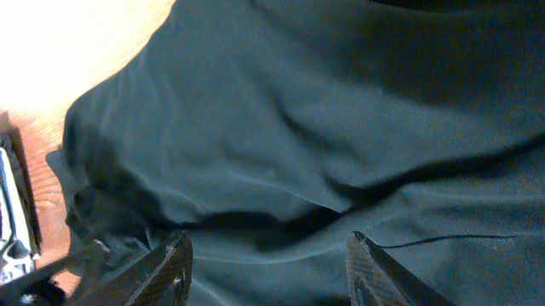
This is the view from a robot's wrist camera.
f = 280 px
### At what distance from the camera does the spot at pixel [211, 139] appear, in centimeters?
23.4 centimeters

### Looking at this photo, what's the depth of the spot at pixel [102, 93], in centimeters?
30.9 centimeters

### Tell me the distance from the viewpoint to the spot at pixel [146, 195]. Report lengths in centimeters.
29.8 centimeters

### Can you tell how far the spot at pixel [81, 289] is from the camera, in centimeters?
24.1 centimeters

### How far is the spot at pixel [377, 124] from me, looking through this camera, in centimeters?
17.1 centimeters

